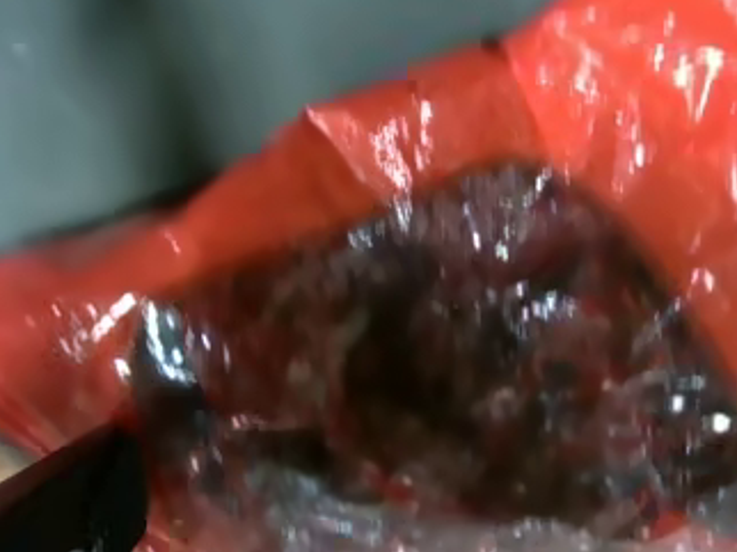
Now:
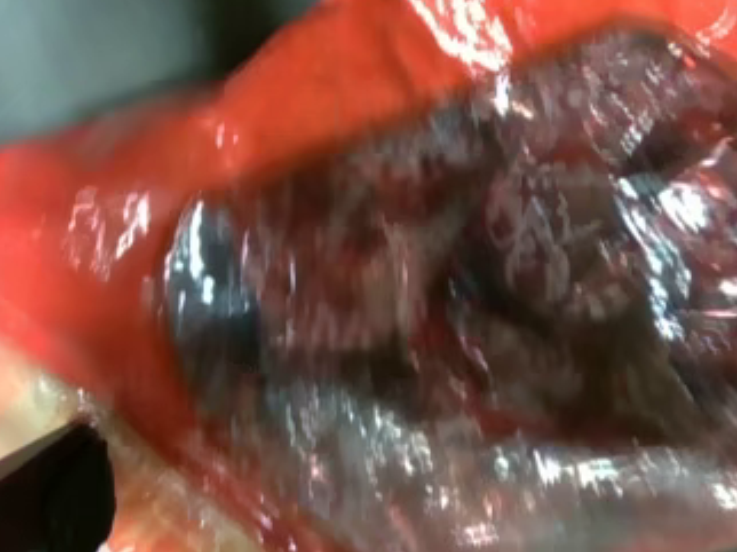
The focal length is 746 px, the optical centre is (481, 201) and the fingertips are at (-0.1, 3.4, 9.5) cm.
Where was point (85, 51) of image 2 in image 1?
[33, 188]
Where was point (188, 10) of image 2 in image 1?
[128, 151]
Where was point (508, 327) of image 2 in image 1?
[412, 415]
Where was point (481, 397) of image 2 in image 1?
[390, 478]
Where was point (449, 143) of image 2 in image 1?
[363, 253]
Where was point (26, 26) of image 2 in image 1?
out of view
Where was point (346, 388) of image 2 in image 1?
[276, 464]
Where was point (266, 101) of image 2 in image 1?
[214, 219]
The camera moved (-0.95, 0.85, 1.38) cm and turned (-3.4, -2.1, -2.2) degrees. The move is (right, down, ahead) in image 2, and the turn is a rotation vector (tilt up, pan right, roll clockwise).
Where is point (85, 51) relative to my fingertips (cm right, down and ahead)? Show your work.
In image 1: (33, 188)
Lens distortion: small
Without the rotation = (33, 188) rotated by (3.4, 2.1, 2.2) degrees = (70, 128)
Shift in y = 128 - 51 = 77 px
Pixels from centre = 128 - 201 = -73 px
Depth = (focal length * move down - pixels from centre * move ahead) / shift = (746 * 0.85 - (-73) * 1.38) / 77 = (634.1 - (-100.74)) / 77 = 734.84 / 77 = 9.5 cm
Right of the camera = (x - centre x) * depth / focal length = (85 - 481) * 9.5 / 746 = -5.0 cm
Down from the camera = (y - centre y) * depth / focal length = (51 - 201) * 9.5 / 746 = -1.9 cm
Offset = (right, down, depth) - fingertips = (-5.0, -1.9, 9.5) - (-0.1, 3.4, 9.5) = (-4.9, -5.3, 0.0) cm
Is that point where the fingertips would close? no
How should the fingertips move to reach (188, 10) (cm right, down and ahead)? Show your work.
In image 1: (128, 151)
Lens distortion: small
Without the rotation = (128, 151) rotated by (3.4, 2.1, 2.2) degrees = (162, 95)
Shift in y = 95 - 10 = 85 px
Pixels from centre = 95 - 201 = -106 px
Depth = (focal length * move down - pixels from centre * move ahead) / shift = (746 * 0.85 - (-106) * 1.38) / 85 = (634.1 - (-146.28)) / 85 = 780.38 / 85 = 9.2 cm
Right of the camera = (x - centre x) * depth / focal length = (188 - 481) * 9.2 / 746 = -3.6 cm
Down from the camera = (y - centre y) * depth / focal length = (10 - 201) * 9.2 / 746 = -2.4 cm
Offset = (right, down, depth) - fingertips = (-3.6, -2.4, 9.2) - (-0.1, 3.4, 9.5) = (-3.5, -5.8, -0.3) cm
Is that point where the fingertips would close? no
